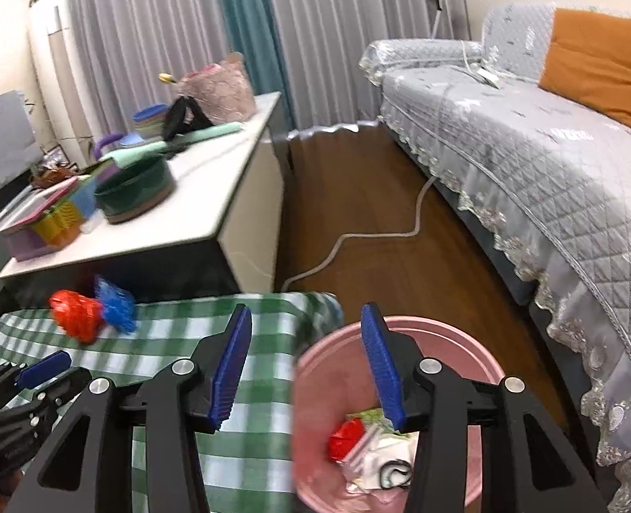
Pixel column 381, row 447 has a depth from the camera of 39.7 cm.
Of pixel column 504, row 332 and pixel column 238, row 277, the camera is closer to pixel column 238, row 277.
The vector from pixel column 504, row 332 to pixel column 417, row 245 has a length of 37.8 cm.
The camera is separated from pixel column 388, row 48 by 122.1 cm.
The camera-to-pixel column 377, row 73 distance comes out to 129.1 cm.
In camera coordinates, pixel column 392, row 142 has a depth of 156.5 cm.
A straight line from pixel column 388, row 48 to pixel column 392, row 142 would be 55.1 cm long.
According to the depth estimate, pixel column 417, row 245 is 85.1 cm from the camera.
